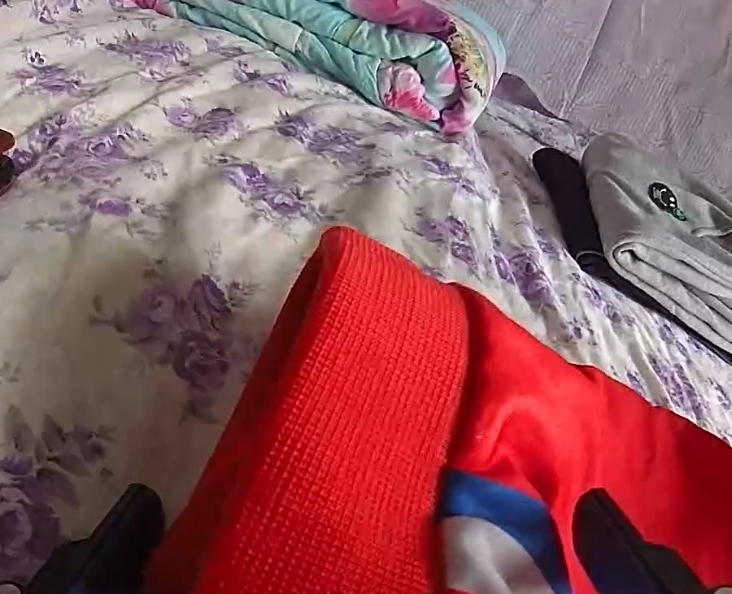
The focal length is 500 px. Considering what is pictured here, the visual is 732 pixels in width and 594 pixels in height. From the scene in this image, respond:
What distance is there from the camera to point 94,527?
84 mm

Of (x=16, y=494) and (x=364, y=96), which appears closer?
(x=16, y=494)

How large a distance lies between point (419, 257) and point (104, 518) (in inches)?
6.93

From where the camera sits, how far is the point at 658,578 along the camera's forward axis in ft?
0.216

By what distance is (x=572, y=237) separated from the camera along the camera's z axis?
1.411ft

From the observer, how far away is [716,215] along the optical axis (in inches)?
17.70

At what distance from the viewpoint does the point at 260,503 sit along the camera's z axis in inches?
3.05

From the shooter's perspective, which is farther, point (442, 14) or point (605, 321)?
point (442, 14)

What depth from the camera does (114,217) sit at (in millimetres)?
163

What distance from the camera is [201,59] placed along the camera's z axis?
334mm

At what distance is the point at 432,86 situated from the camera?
438mm

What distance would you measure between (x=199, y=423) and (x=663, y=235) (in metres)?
0.412

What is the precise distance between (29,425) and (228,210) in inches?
4.96

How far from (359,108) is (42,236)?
0.312 metres

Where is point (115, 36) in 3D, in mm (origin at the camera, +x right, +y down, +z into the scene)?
(-186, -203, 306)

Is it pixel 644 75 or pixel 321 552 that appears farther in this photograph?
pixel 644 75

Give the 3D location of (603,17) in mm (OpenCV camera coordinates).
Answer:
(397, -490, 688)
